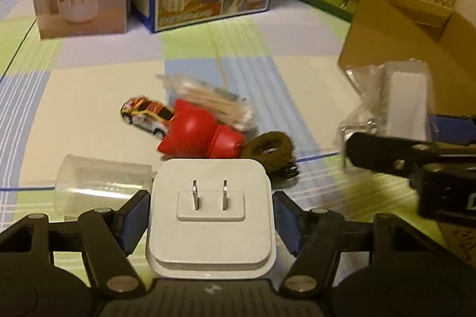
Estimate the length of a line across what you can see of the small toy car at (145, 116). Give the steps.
Real span ≈ 2.9 cm
Opposite edges: (140, 127), (154, 100)
Span in the image = √((154 − 140)² + (127 − 100)²) = 30 px
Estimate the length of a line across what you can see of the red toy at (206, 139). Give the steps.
Real span ≈ 6.3 cm
Opposite edges: (168, 125), (239, 152)
Span in the image = √((239 − 168)² + (152 − 125)²) = 76 px
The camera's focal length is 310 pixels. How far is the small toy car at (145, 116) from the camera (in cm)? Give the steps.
Distance = focal length × real span ÷ span in the image = 310 × 2.9 ÷ 30 = 30.0 cm
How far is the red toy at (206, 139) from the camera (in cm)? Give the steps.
Distance = focal length × real span ÷ span in the image = 310 × 6.3 ÷ 76 = 25.7 cm
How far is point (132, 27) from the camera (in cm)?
42.8
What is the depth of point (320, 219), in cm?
9.4
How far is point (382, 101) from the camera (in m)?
0.145
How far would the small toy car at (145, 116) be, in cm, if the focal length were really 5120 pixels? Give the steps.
Distance = focal length × real span ÷ span in the image = 5120 × 2.9 ÷ 30 = 494.9 cm
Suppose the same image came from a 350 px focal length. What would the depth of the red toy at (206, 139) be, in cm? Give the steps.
Distance = focal length × real span ÷ span in the image = 350 × 6.3 ÷ 76 = 29.0 cm
